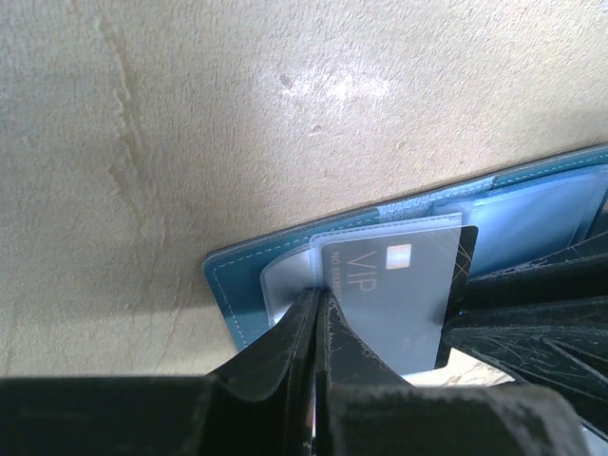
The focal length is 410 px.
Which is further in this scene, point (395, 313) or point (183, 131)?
point (395, 313)

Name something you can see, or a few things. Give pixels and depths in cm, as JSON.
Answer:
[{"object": "silvery VIP card", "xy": [408, 286], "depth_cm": 15.1}]

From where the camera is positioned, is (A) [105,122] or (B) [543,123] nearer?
(A) [105,122]

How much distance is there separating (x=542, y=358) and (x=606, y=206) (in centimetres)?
8.4

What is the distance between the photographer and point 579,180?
14.2 cm

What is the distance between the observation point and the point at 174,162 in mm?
106

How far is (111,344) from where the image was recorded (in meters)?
0.141

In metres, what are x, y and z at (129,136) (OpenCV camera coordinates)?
(-0.040, -0.021, 0.098)

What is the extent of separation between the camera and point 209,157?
4.21 inches

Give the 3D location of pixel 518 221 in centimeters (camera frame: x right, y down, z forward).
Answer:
(8.1, -0.2, 14.7)

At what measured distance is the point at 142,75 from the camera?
91 mm

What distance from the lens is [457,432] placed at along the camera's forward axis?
3.0 cm

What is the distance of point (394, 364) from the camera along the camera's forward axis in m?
0.176

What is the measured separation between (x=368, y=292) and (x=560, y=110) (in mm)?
91

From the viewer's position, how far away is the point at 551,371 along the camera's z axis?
5.51 inches

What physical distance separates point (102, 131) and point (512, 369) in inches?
6.17

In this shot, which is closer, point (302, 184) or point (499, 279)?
point (302, 184)

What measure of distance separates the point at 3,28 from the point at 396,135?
0.299 ft
